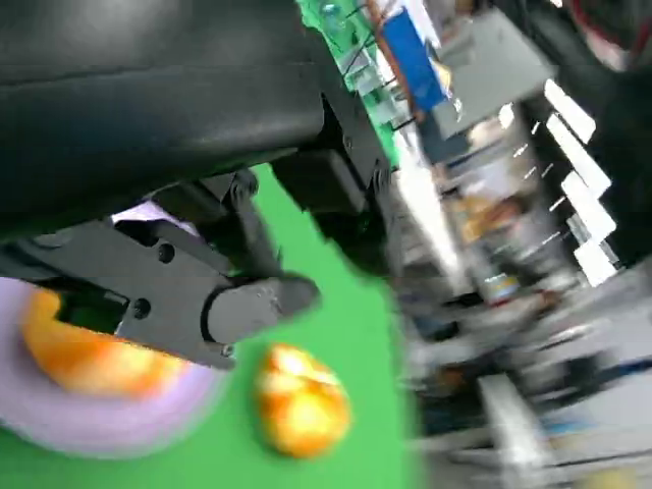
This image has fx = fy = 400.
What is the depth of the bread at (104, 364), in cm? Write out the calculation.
Real span ~ 9.1 cm
Opposite edges: (23, 321), (159, 393)
Span in the image = sqrt((159 - 23)**2 + (393 - 321)**2) = 154 px
Distance from the camera = focal length * real span / span in the image = 400 * 9.1 / 154 = 23.6 cm
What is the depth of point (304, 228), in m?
0.616
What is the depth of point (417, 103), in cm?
101.4
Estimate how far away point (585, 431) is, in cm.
264.5
